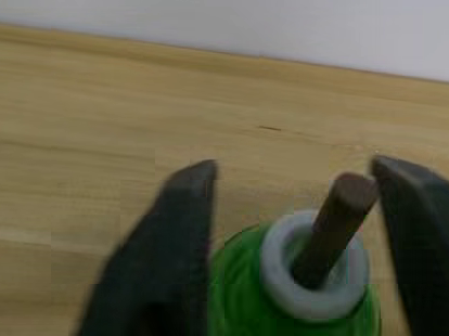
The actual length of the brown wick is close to 0.024 m.
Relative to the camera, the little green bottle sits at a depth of 0.080 m.
